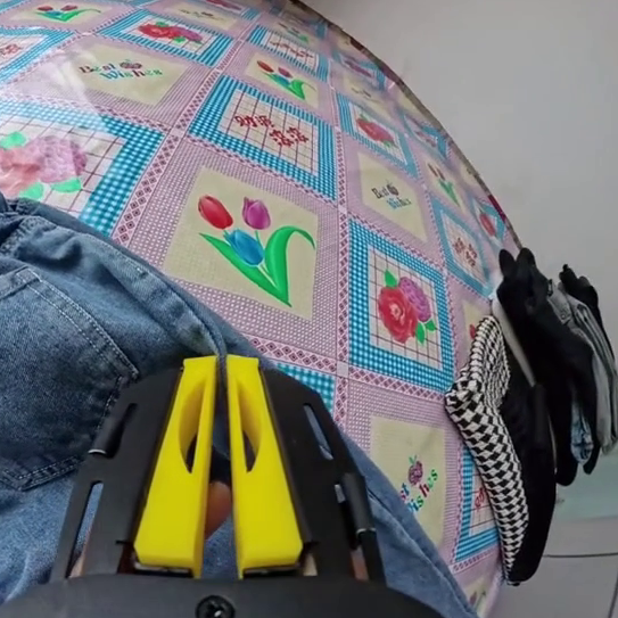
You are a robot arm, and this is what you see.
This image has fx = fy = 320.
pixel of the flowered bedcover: (256, 130)
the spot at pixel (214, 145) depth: 388 mm
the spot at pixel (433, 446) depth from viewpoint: 401 mm
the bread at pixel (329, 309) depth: bread not found
